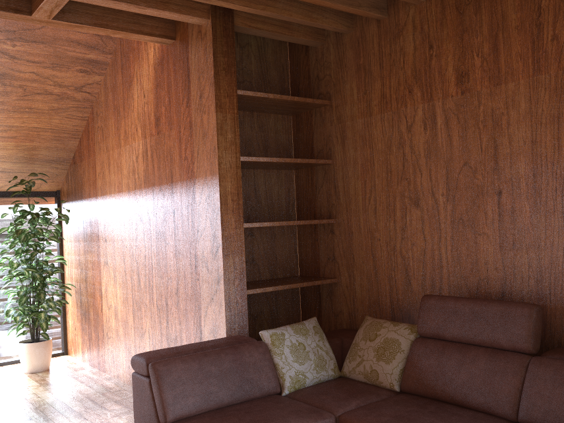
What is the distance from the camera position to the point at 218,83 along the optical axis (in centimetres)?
326

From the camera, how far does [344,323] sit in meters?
3.69

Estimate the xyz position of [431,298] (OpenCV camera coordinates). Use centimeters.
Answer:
(74, 43, 285)

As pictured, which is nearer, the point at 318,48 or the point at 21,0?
the point at 21,0

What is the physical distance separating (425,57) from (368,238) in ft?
3.57

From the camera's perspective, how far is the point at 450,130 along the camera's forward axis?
2.98 m

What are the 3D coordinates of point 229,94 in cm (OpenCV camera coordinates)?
(-29, -65, 330)

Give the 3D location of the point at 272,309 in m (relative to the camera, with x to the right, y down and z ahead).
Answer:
(-0.07, 0.66, 3.91)

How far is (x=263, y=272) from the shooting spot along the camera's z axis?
153 inches

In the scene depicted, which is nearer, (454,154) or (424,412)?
(424,412)

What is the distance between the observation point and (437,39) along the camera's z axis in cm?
304

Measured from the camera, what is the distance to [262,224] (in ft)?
11.1

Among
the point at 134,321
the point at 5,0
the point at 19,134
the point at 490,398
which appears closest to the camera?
the point at 490,398

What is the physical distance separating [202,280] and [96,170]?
189cm

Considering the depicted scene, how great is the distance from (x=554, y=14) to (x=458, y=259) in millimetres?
1229

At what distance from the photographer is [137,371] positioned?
2.78 metres

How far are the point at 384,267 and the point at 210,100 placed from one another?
4.53 ft

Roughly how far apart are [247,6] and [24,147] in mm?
2778

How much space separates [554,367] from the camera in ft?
7.40

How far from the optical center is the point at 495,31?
276 cm

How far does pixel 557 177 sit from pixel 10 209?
4.21 meters

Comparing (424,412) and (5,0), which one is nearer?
(424,412)

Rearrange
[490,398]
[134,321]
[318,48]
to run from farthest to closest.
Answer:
[134,321], [318,48], [490,398]
